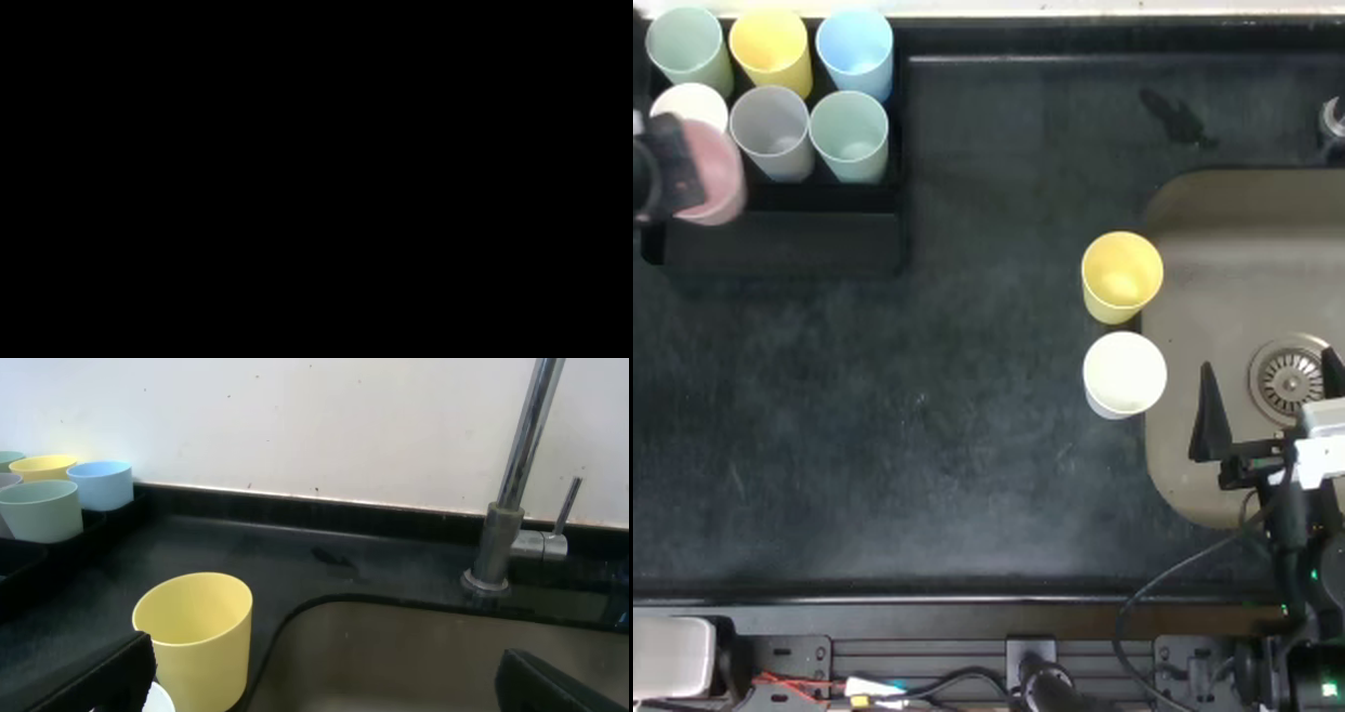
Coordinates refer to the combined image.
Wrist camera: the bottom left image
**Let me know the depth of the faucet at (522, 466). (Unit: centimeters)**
34.6 centimeters

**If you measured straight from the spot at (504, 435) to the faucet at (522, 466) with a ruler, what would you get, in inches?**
4.5 inches

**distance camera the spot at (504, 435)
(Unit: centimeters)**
44.0 centimeters

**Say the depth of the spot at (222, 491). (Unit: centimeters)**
52.7 centimeters

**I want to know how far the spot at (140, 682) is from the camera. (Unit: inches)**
3.6 inches

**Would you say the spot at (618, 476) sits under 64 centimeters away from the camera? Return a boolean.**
True

